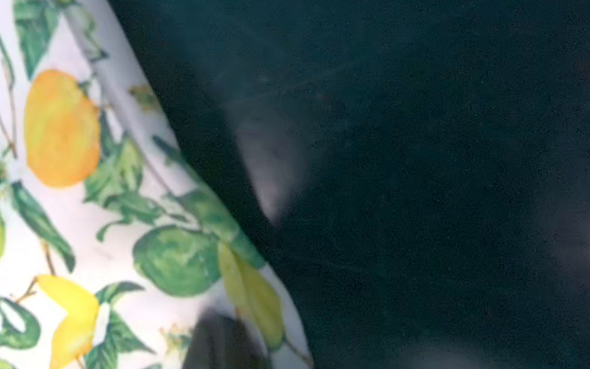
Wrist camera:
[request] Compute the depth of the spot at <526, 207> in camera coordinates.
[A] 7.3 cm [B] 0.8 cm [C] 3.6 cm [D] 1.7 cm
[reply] A
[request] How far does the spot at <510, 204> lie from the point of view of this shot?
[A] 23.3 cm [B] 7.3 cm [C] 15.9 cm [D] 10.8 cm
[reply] B
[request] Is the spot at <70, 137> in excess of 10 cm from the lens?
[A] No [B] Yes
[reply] A
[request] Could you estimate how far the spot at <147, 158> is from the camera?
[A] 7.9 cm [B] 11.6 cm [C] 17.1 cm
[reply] A
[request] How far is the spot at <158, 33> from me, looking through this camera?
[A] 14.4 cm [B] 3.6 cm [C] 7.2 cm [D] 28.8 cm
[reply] C
